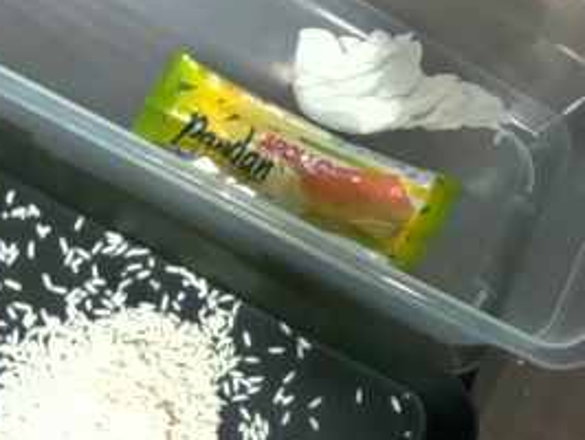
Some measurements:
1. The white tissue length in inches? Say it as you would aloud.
Three inches
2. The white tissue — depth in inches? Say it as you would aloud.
Twelve inches
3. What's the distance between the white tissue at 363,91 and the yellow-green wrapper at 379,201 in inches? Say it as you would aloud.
Two inches
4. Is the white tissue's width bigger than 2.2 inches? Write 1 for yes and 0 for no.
0
